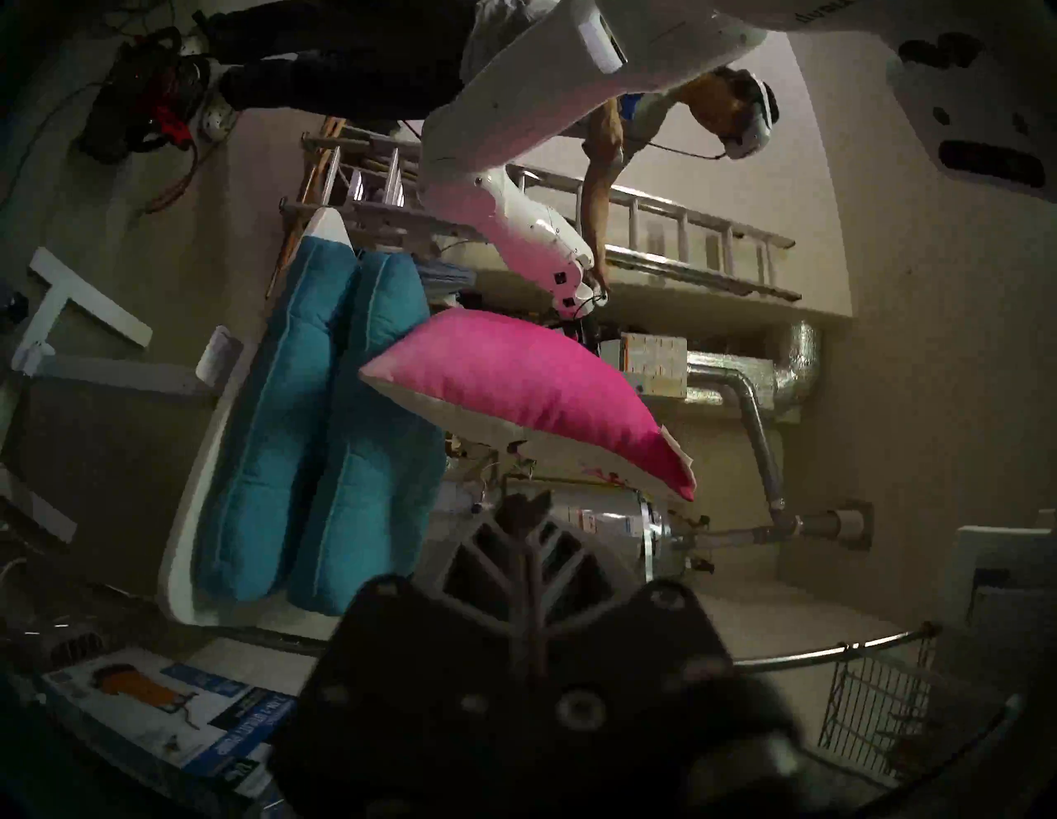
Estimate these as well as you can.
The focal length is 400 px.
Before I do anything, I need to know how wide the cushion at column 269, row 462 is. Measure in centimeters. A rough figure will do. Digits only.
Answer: 11
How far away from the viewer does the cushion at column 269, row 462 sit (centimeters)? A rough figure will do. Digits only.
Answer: 43
